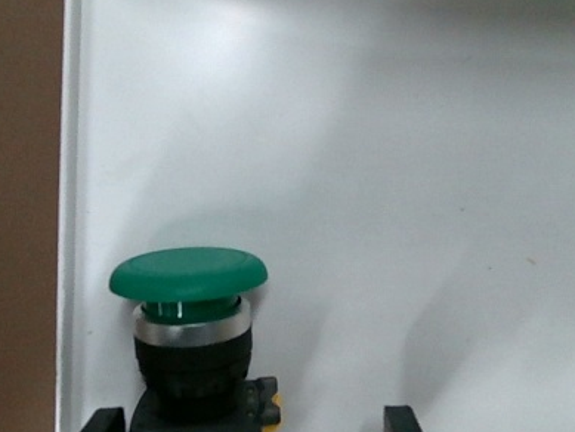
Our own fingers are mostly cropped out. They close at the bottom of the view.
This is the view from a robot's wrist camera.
gripper to the button at x=189, y=306: go left or go right? left
How much distance separates the camera from the button at x=189, y=306 in meters? No need to be exact. 0.14 metres
